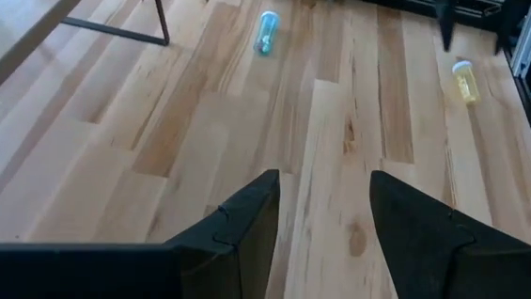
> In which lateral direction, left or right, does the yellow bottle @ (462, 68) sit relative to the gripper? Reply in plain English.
The lateral correction needed for the yellow bottle @ (462, 68) is to the right.
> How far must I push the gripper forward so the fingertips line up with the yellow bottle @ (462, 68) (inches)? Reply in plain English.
To be level with the yellow bottle @ (462, 68), the gripper must still advance 13.9 inches.
